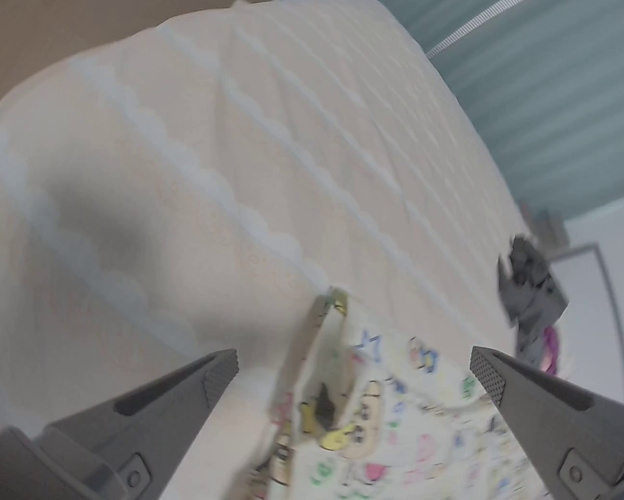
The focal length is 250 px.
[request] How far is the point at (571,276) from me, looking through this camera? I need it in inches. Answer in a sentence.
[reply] In this image, the depth of the point at (571,276) is roughly 45.4 inches.
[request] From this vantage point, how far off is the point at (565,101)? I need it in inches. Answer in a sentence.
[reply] From the lens, the point at (565,101) is about 30.0 inches away.
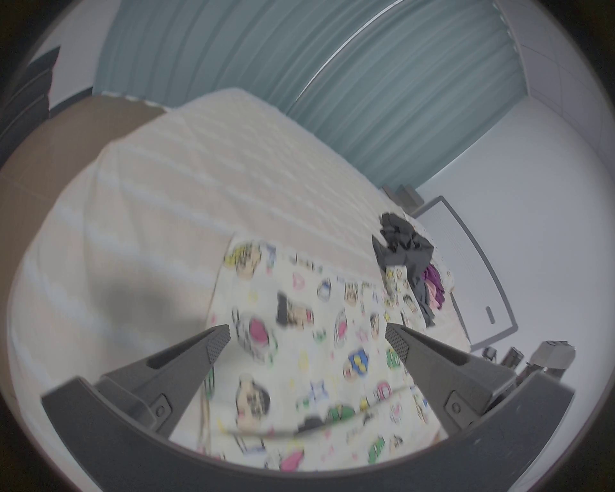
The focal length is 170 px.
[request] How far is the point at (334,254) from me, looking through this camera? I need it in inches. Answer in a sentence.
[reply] In this image, the depth of the point at (334,254) is roughly 13.4 inches.
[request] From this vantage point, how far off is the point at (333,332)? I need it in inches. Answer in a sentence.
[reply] From the lens, the point at (333,332) is about 8.9 inches away.
